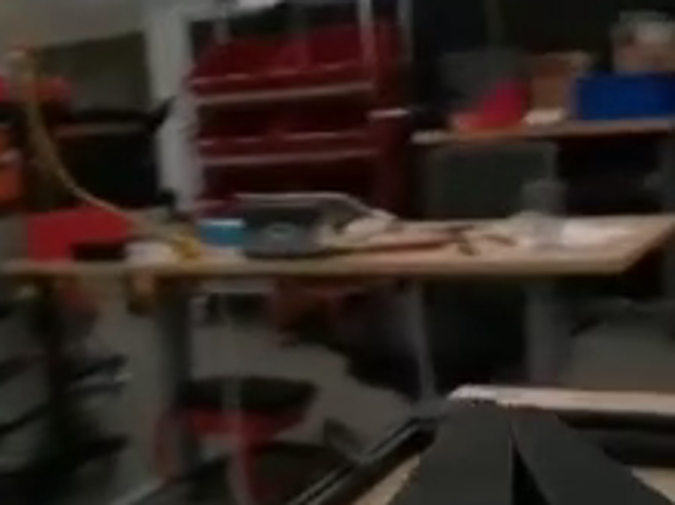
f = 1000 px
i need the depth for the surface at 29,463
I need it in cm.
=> It's 329.7 centimeters away.
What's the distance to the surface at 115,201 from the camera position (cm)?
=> Roughly 330.6 centimeters.
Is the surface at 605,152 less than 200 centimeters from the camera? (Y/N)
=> N
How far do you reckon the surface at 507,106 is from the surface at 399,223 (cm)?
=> About 172.6 centimeters, straight-line.
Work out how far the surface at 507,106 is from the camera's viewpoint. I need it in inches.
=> The camera is 173.2 inches from the surface at 507,106.
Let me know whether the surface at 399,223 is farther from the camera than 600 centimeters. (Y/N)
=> N
